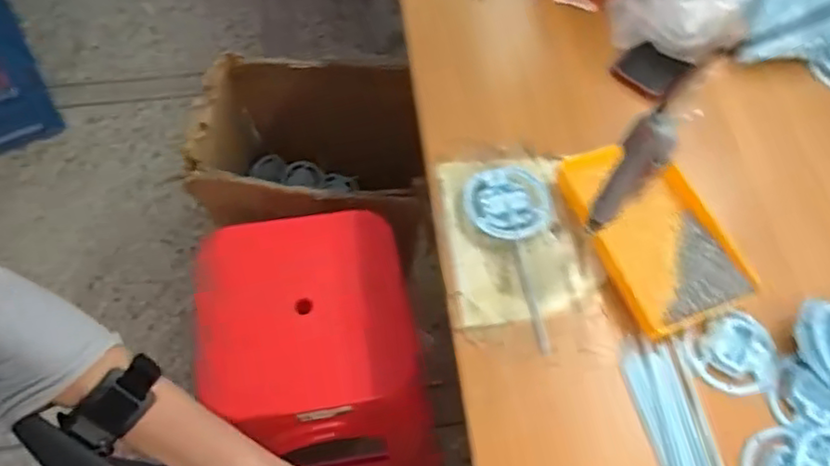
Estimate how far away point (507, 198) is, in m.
0.786
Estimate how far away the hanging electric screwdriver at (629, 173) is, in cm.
65.3
